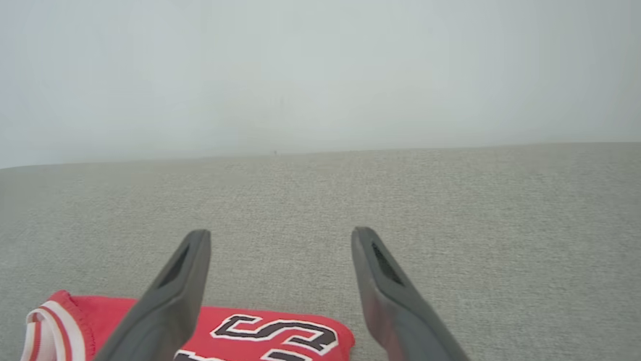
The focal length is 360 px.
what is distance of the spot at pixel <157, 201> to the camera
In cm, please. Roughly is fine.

37

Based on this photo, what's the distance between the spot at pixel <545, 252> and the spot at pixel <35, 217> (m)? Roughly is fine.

0.50

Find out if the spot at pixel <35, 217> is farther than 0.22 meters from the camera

yes

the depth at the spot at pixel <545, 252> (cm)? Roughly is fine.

26

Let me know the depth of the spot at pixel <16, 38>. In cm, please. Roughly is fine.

57

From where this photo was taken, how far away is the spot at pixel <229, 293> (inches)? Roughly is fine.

10

